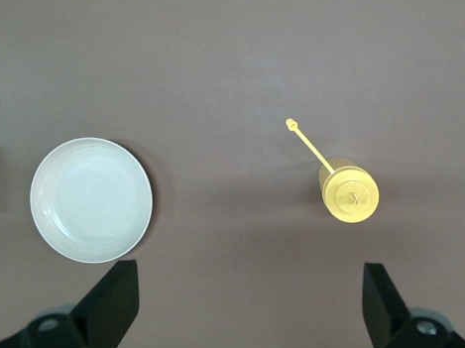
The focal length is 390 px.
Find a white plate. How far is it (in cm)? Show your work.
Position in the image: (90, 192)
Opposite edges: (91, 138), (91, 262)
Apparent size = 262 - 138 = 124 px
Physical size ≈ 19.6 cm
Distance = focal length · physical size / apparent size = 390 · 19.6 / 124 = 61.6 cm
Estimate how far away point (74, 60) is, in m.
0.617
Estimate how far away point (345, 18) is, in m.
0.592
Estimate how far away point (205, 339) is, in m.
0.617
